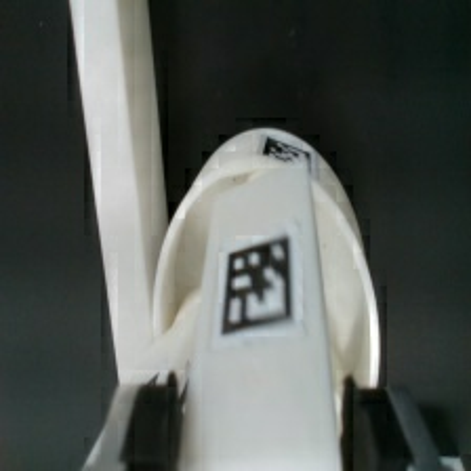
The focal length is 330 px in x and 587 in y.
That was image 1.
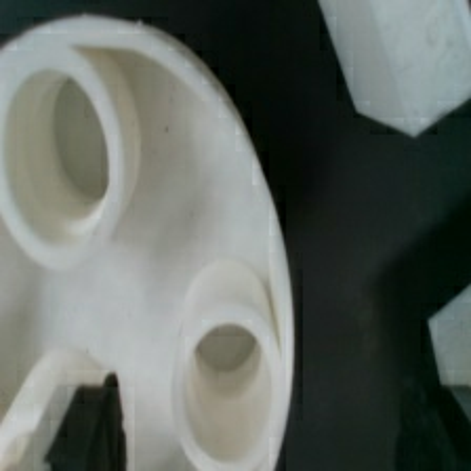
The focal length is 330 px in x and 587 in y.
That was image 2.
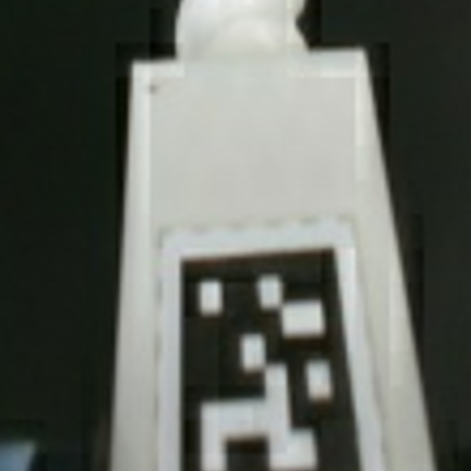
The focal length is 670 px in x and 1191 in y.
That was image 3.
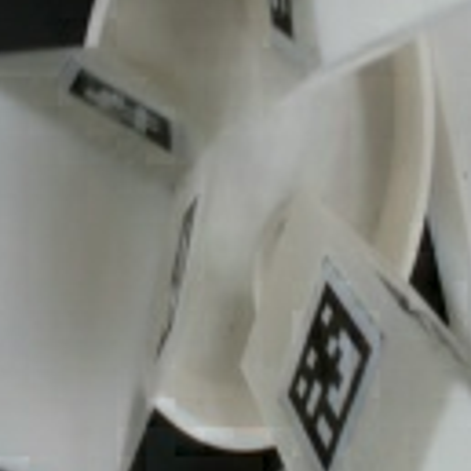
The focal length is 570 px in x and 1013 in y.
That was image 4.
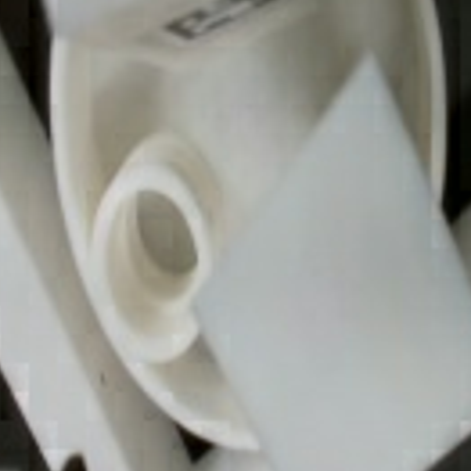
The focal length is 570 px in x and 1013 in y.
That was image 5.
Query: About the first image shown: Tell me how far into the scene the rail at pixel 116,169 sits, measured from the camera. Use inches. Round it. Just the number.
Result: 6
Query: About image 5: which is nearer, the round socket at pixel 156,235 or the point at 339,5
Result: point at 339,5
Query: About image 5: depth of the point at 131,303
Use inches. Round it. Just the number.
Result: 7
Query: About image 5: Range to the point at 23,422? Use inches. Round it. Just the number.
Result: 8
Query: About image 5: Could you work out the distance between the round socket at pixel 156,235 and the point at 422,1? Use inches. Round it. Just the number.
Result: 4
